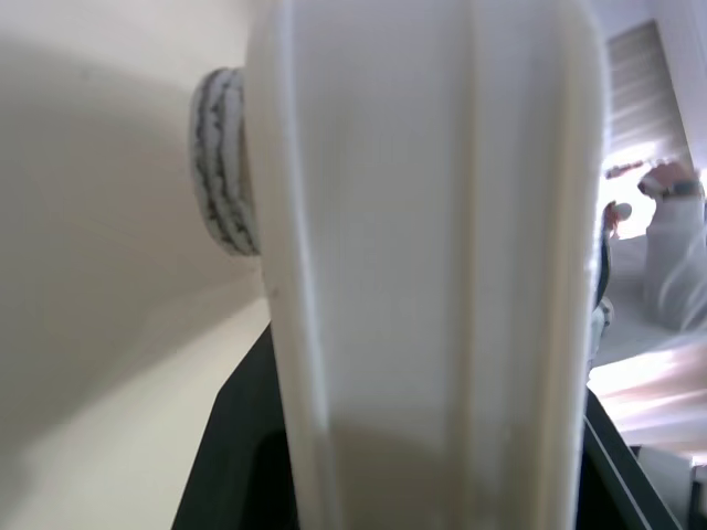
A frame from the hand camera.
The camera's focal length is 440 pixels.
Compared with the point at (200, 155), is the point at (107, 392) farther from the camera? yes
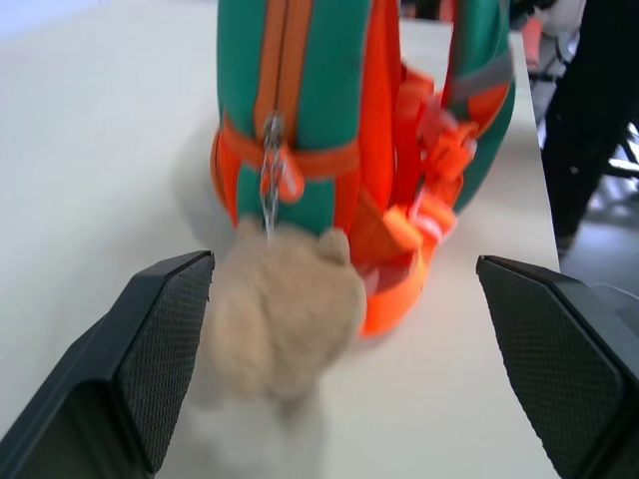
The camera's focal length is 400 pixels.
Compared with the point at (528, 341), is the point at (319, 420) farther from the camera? yes
